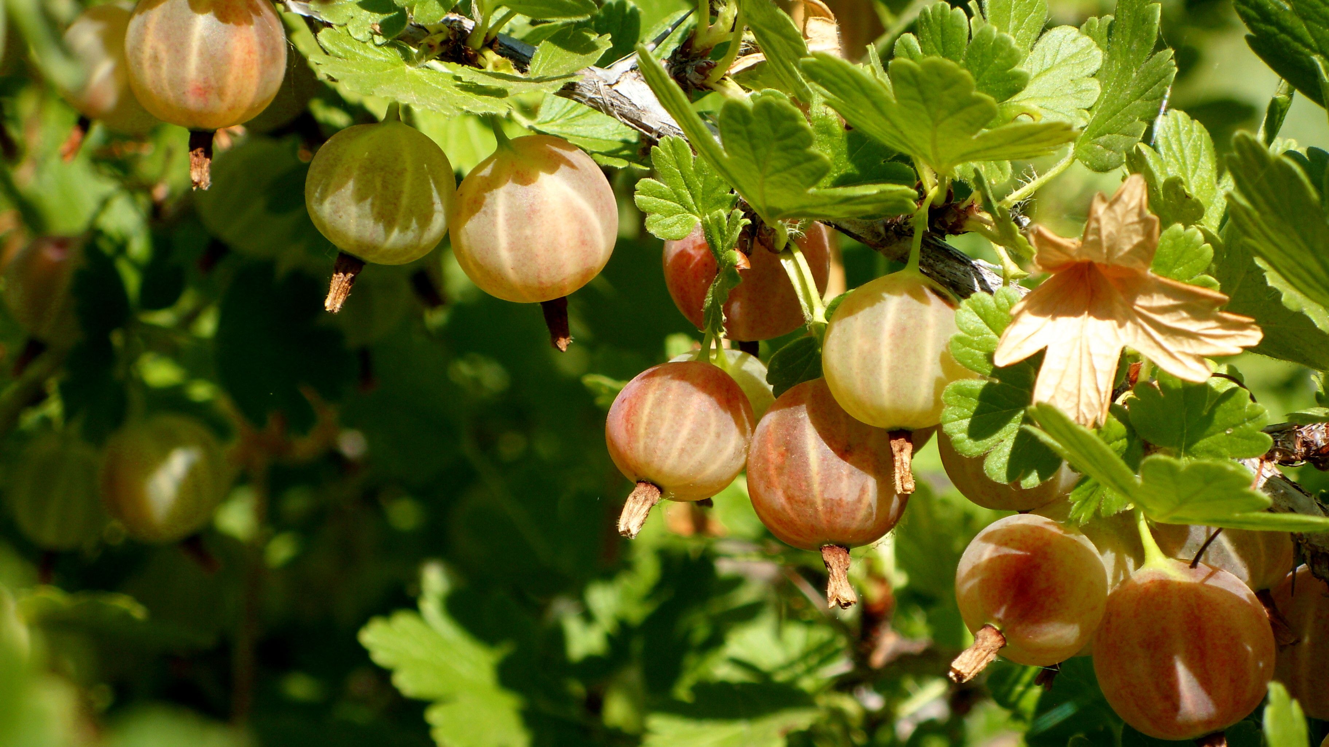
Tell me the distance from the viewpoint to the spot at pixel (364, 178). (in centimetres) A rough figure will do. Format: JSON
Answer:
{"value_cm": 14}
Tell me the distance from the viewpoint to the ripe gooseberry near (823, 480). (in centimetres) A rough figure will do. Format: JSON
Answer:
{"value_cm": 13}
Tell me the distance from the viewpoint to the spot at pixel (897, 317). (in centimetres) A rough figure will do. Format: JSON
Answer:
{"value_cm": 13}
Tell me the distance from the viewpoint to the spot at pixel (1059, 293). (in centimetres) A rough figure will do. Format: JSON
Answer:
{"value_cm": 12}
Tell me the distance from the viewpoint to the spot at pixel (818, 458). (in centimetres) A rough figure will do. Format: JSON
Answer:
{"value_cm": 13}
